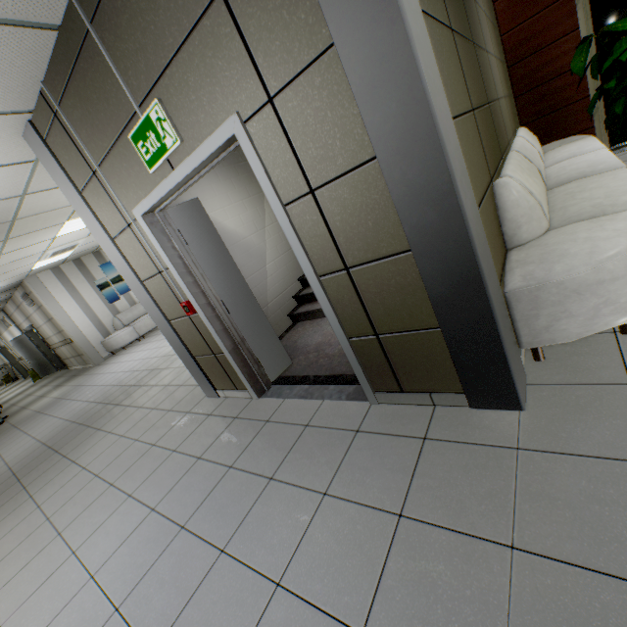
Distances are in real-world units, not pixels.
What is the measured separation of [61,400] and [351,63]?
1003cm

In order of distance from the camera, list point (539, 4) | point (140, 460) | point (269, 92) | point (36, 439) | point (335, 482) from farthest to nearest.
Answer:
point (36, 439) → point (539, 4) → point (140, 460) → point (335, 482) → point (269, 92)

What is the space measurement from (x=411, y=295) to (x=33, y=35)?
3.00m

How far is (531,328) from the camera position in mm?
1952

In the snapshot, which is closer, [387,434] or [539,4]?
[387,434]

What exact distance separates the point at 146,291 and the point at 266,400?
1.75m

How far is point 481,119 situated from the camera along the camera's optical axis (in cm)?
242

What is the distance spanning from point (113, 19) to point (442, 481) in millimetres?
3265

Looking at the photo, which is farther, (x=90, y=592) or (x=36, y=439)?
(x=36, y=439)

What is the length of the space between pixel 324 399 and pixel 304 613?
1526 millimetres

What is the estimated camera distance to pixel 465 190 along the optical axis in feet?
4.95

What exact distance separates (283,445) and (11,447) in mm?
7052

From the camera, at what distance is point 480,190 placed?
1.95 meters

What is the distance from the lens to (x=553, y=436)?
63.6 inches

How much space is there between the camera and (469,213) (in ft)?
4.92

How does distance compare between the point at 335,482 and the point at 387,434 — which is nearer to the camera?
the point at 335,482

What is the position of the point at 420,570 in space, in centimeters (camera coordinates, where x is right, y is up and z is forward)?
(47, -112, 137)

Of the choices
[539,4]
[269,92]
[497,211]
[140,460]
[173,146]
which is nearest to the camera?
[269,92]

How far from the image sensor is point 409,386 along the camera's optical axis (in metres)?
2.21

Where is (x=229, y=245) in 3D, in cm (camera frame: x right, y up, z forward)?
(-117, 95, 439)

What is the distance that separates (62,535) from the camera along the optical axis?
281cm

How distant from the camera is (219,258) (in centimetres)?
324

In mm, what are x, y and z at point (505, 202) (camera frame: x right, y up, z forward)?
(1382, 802, 2262)
